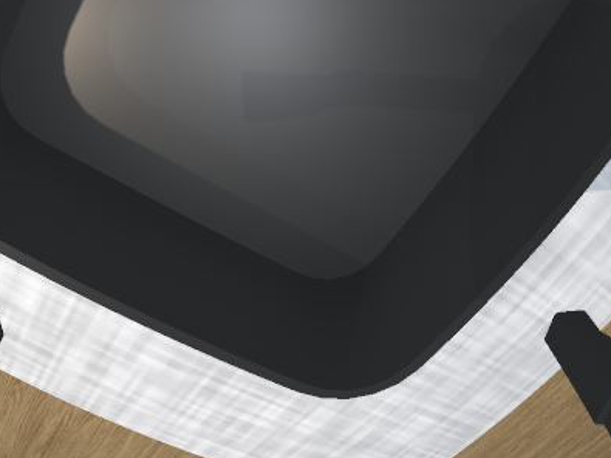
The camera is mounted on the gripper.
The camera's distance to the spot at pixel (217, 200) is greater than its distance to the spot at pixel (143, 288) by 4 cm.
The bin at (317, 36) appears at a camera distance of 16 cm.
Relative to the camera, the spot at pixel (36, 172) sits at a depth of 15 cm.
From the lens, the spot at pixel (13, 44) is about 15 cm away.
